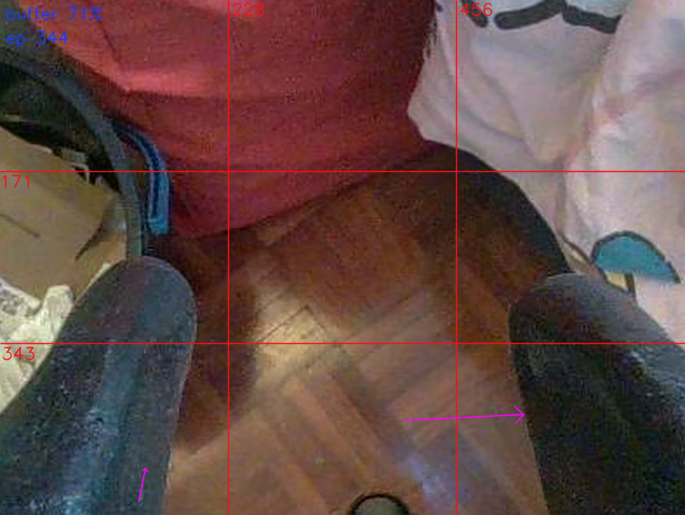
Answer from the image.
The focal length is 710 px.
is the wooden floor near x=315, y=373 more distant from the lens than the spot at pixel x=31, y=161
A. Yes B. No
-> A
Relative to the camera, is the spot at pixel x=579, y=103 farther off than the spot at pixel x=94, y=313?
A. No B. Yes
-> B
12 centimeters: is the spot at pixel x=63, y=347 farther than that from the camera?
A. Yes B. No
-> B
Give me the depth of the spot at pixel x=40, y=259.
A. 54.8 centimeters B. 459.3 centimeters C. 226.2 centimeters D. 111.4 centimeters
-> A
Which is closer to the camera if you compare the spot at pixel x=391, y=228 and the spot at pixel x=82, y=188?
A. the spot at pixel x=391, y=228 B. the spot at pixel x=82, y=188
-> B
